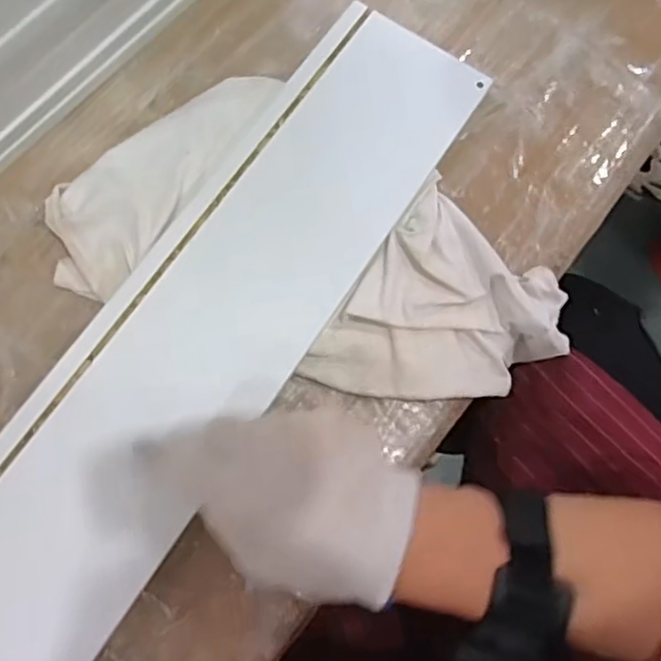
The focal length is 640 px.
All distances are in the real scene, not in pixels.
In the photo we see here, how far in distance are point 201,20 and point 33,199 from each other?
0.186 meters

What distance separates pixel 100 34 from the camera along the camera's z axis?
425 mm

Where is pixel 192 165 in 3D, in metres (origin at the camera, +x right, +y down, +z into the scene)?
(-0.093, -0.112, 0.419)

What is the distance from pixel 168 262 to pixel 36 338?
10.2 cm

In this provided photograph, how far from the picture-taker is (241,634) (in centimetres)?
37.9

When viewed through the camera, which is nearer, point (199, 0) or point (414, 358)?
point (414, 358)

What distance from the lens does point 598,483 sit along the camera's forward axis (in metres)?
0.451

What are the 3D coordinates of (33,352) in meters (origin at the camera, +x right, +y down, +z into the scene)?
(-0.194, 0.013, 0.408)

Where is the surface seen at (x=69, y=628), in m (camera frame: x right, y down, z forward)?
(-0.141, 0.158, 0.347)

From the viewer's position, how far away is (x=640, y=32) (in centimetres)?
48.1

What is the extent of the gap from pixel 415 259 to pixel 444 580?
187 millimetres

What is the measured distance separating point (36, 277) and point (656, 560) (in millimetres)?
388

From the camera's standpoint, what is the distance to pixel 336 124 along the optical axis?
0.430 metres

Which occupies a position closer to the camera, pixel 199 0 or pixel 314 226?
pixel 314 226

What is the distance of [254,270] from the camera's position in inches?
16.01

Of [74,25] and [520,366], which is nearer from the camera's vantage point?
[74,25]

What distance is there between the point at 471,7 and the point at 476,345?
0.870 feet

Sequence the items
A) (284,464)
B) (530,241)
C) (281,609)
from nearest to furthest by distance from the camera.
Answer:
(284,464)
(281,609)
(530,241)

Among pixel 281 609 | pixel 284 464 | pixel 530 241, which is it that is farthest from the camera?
pixel 530 241

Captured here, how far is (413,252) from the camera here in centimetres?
40.7

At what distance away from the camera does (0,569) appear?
34.6 cm

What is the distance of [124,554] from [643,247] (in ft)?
4.328

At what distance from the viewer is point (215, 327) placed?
1.294 ft
